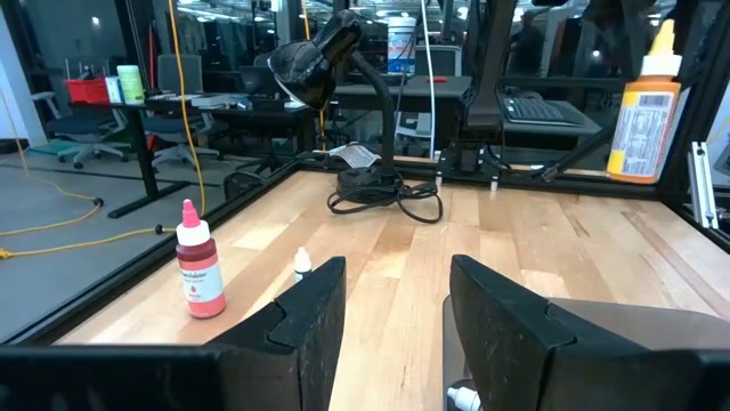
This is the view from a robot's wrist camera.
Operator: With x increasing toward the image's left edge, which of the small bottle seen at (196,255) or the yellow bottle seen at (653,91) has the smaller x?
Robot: The yellow bottle.
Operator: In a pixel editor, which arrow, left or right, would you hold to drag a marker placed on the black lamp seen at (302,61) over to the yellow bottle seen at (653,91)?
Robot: Right.
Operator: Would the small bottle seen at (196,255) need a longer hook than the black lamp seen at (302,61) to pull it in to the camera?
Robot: No.
